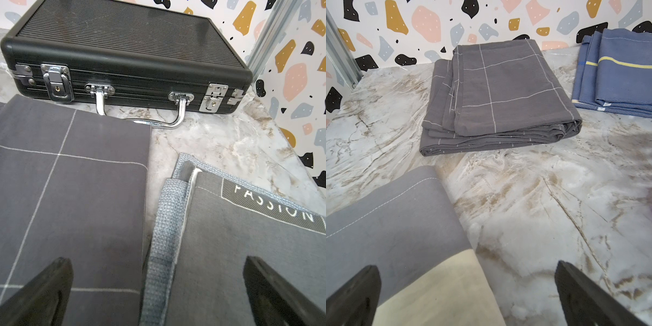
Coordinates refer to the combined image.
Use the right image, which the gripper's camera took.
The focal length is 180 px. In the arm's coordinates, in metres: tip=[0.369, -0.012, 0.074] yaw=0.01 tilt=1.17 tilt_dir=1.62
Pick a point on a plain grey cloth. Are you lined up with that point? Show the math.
Plain grey cloth: pixel (337, 239)
Where the gripper would land, going straight down: (477, 285)
Error right in the image ≈ -0.141 m
Error up in the image ≈ 0.042 m
Image right, in the arm's axes = (cos(yaw), sin(yaw)) = (cos(0.01), sin(0.01)) = (1.000, 0.010)
Image up, in the arm's axes = (-sin(yaw), cos(yaw)) = (-0.010, 1.000)
Move = error right * image right + error up * image up = -0.141 * (1.000, 0.010) + 0.042 * (-0.010, 1.000) = (-0.141, 0.041) m
Goal = tip + move = (0.369, -0.012) + (-0.141, 0.041) = (0.228, 0.029) m
Distance to move = sqrt((-0.141)^2 + 0.041^2) = 0.147 m
Lined up (within 0.02 m)? 0.147 >= 0.02, so no
